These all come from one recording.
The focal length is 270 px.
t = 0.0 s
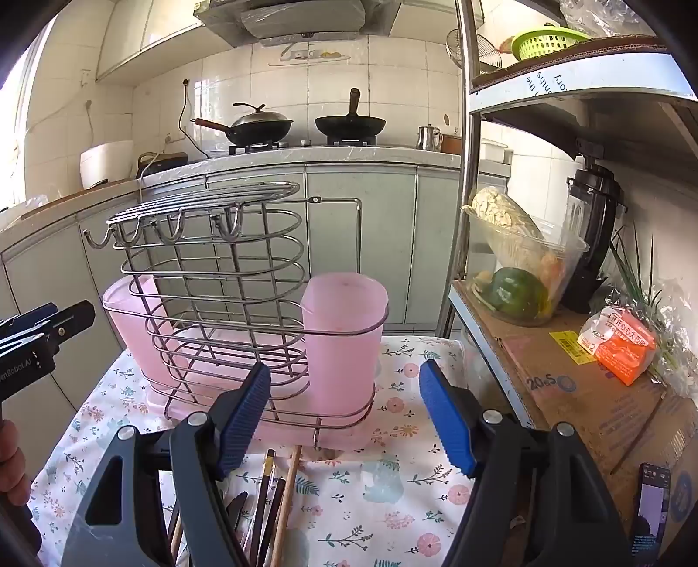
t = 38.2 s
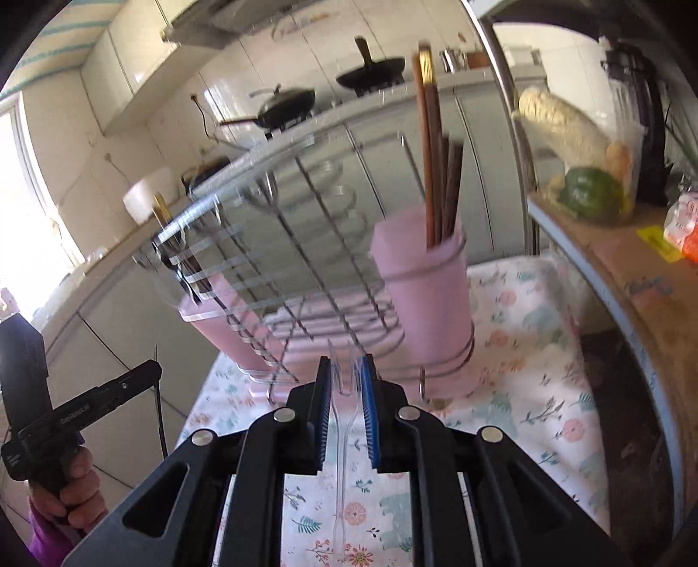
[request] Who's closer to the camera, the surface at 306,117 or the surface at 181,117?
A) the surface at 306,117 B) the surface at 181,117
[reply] A)
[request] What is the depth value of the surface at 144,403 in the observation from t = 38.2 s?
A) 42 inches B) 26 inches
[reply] B)
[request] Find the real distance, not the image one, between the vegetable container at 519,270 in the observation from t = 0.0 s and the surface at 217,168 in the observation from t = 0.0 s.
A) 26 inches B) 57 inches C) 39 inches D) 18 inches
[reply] C)
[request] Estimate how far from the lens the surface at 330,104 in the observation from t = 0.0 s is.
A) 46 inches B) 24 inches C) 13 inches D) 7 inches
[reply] A)
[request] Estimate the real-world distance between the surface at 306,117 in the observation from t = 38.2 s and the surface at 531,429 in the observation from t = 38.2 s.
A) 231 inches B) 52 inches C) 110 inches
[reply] B)
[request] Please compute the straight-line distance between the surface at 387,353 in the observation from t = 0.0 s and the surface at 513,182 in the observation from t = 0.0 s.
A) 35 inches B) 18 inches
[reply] A)
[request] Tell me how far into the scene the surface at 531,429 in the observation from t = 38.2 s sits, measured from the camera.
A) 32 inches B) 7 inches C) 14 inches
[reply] B)
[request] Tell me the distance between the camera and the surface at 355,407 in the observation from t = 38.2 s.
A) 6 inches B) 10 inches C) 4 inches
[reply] B)
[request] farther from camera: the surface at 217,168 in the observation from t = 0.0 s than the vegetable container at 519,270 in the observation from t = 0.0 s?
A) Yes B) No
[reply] A)
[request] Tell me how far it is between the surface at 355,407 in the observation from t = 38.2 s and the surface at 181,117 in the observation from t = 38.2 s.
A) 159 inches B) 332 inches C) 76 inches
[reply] C)
